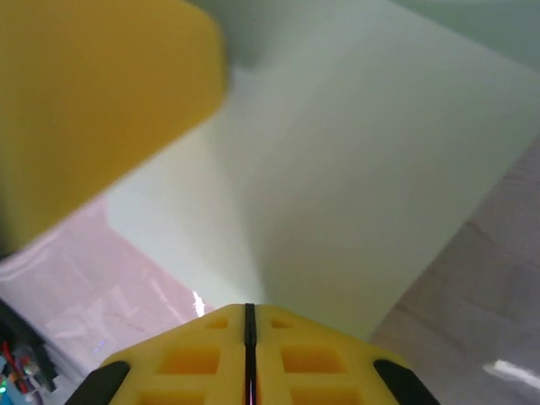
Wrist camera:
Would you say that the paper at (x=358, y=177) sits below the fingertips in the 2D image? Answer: No.
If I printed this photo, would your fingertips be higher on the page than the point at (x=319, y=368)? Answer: Yes.
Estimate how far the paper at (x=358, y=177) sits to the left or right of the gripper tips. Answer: Roughly 0.02 metres to the right.
